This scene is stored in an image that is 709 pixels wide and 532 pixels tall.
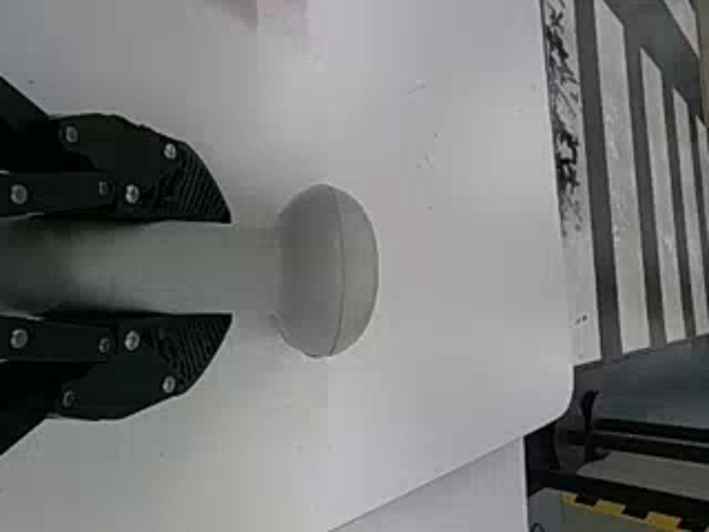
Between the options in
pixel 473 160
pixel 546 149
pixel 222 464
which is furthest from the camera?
pixel 546 149

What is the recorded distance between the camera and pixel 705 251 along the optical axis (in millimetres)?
4433

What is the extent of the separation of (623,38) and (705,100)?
2741mm

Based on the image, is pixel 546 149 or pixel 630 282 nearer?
pixel 546 149

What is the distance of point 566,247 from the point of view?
7.458 ft

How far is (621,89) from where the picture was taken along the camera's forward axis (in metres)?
3.096

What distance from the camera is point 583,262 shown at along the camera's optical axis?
239.7cm

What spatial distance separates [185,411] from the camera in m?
0.213

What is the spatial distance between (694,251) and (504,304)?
15.617ft

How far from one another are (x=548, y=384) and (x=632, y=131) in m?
3.389

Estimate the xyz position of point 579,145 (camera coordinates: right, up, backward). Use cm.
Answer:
(120.3, 64.8, -250.3)

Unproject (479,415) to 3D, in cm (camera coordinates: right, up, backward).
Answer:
(9.4, -11.2, -35.7)

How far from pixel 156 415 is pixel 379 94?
0.229 metres

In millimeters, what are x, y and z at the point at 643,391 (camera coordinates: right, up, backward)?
(1789, -775, -2873)

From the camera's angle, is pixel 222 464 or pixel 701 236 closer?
pixel 222 464

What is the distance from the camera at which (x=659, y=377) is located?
310.3cm

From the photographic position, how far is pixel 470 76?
39.0cm

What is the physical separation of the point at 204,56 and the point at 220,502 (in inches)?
8.17

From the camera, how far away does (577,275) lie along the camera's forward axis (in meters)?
2.325

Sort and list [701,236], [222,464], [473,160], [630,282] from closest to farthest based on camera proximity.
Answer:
1. [222,464]
2. [473,160]
3. [630,282]
4. [701,236]

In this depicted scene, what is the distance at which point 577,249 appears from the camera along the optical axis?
2354 millimetres

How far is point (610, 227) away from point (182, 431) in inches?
116.65
